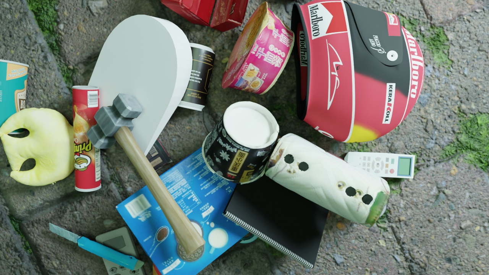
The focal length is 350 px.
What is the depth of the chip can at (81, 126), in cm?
72.8
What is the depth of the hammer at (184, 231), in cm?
64.7
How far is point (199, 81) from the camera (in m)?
0.688
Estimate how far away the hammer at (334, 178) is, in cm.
72.8
